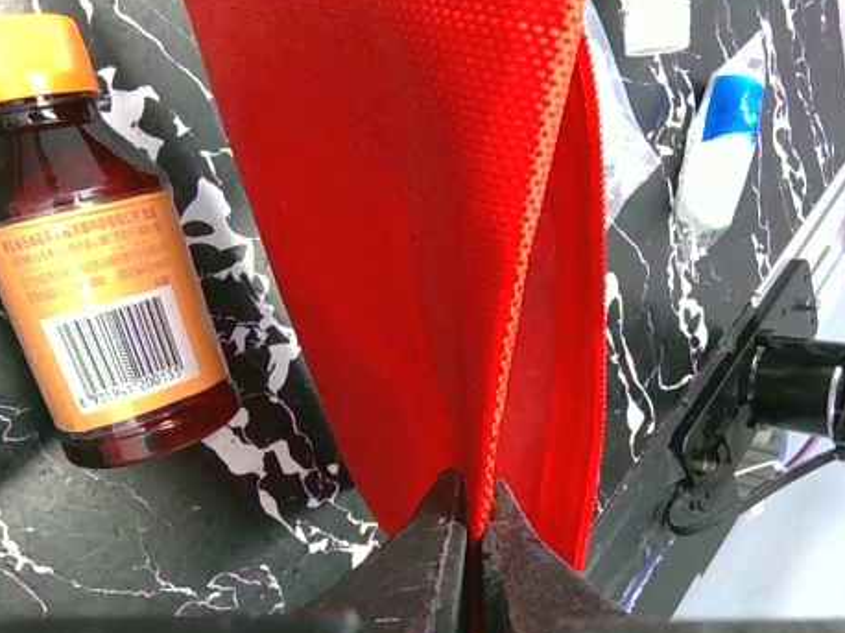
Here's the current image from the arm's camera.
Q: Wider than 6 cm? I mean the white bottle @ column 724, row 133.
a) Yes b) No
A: b
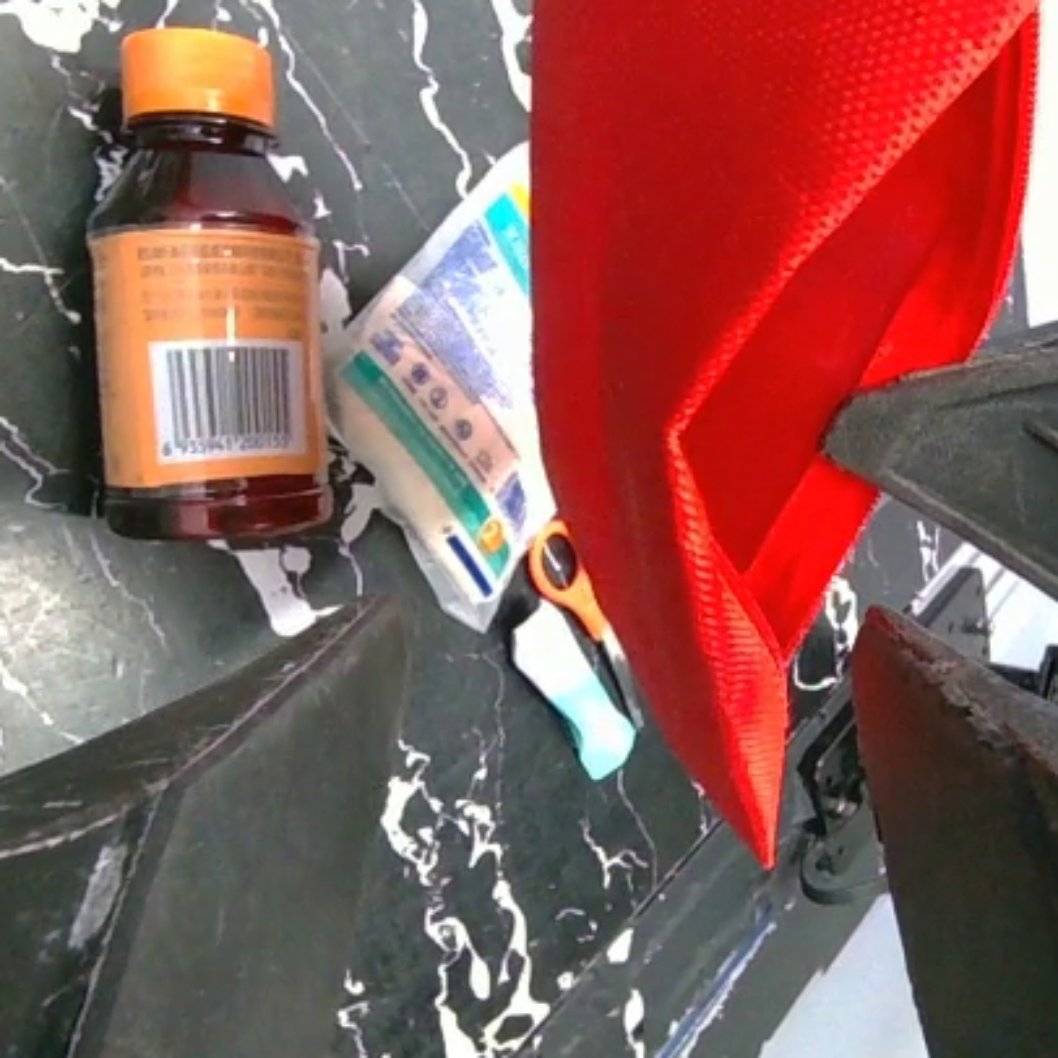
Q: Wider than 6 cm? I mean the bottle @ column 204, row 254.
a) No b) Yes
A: a
